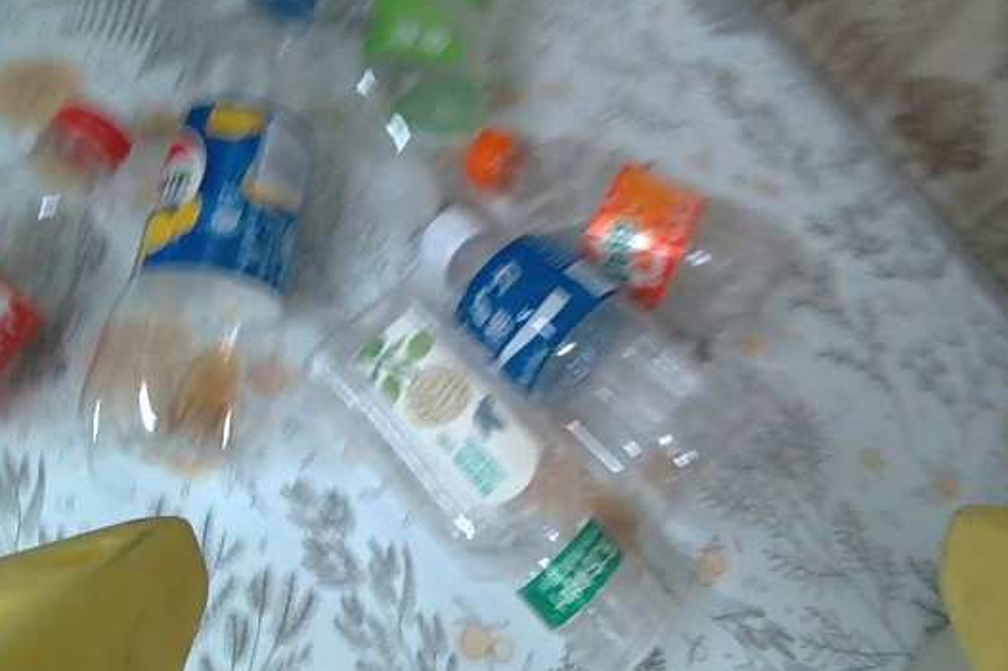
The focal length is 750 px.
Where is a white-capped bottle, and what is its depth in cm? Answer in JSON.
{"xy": [530, 308], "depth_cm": 29.2}
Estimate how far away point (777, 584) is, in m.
0.326
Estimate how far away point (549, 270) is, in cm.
29.9
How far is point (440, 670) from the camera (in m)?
0.284
